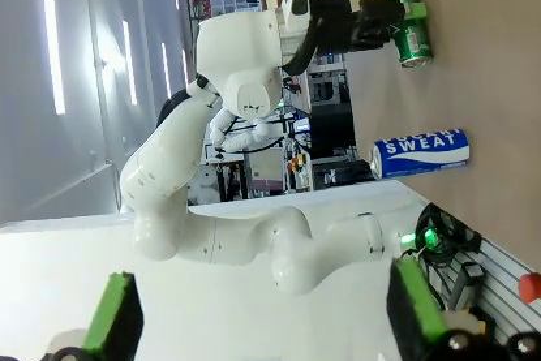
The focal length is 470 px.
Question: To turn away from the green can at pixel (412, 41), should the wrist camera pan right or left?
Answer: left

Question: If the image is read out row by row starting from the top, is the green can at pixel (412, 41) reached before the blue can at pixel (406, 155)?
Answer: yes

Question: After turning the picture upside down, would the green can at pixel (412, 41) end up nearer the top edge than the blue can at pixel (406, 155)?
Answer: no

